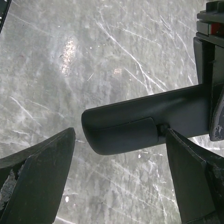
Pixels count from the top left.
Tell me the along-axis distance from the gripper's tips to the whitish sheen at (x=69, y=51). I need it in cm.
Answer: 16.5 cm along the approach axis.
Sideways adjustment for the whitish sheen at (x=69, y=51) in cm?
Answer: Around 8.2 cm left.
